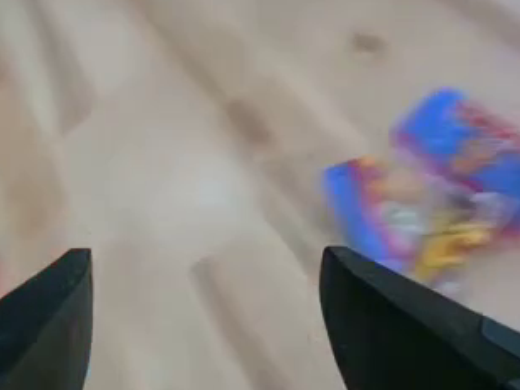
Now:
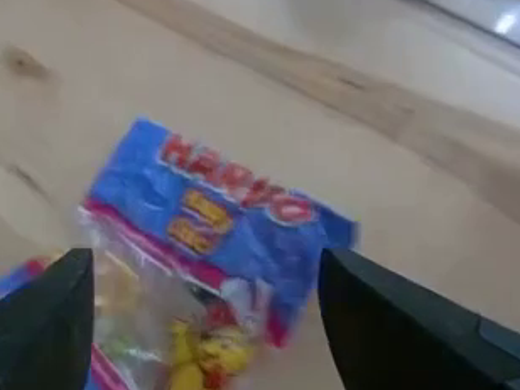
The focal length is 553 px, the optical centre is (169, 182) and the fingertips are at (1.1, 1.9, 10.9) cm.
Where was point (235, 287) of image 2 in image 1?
[487, 197]
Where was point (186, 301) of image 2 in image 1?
[449, 200]
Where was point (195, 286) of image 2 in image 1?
[457, 192]
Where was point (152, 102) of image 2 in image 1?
[458, 77]
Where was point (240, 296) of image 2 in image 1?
[490, 203]
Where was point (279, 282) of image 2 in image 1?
out of view
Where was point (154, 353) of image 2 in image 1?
[417, 226]
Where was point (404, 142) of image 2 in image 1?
out of view
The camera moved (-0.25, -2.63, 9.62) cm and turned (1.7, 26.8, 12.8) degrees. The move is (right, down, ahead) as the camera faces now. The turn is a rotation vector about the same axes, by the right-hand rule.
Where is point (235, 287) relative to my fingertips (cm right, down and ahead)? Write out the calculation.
In image 1: (487, 197)
Lens distortion: small
With the camera's turn undone = (487, 197) rotated by (-1.7, -26.8, -12.8) degrees = (199, 176)
Disparity in y = 176 − 287 = -111 px
Pixels from centre = 176 − 182 = -6 px
Depth = (focal length × move down − pixels from centre × move ahead) ÷ disparity = (553 × (-2.63) − (-6) × 9.62) ÷ (-111) = (-1454.39 − (-57.72)) ÷ (-111) = -1396.67 ÷ (-111) = 12.6 cm
Right of the camera = (x − centre x) × depth ÷ focal length = (235 − 169) × 12.6 ÷ 553 = 1.5 cm
Down from the camera = (y − centre y) × depth ÷ focal length = (287 − 182) × 12.6 ÷ 553 = 2.4 cm
Offset = (right, down, depth) − fingertips = (1.5, 2.4, 12.6) − (1.1, 1.9, 10.9) = (0.4, 0.5, 1.7) cm
Between the fingers? maybe
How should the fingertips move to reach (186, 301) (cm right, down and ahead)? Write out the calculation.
In image 1: (449, 200)
Lens distortion: small
With the camera's turn undone = (449, 200) rotated by (-1.7, -26.8, -12.8) degrees = (171, 185)
Disparity in y = 185 − 301 = -116 px
Pixels from centre = 185 − 182 = 3 px
Depth = (focal length × move down − pixels from centre × move ahead) ÷ disparity = (553 × (-2.63) − 3 × 9.62) ÷ (-116) = (-1454.39 − 28.86) ÷ (-116) = -1483.25 ÷ (-116) = 12.8 cm
Right of the camera = (x − centre x) × depth ÷ focal length = (186 − 169) × 12.8 ÷ 553 = 0.4 cm
Down from the camera = (y − centre y) × depth ÷ focal length = (301 − 182) × 12.8 ÷ 553 = 2.8 cm
Offset = (right, down, depth) − fingertips = (0.4, 2.8, 12.8) − (1.1, 1.9, 10.9) = (-0.7, 0.9, 1.9) cm
Between the fingers? maybe
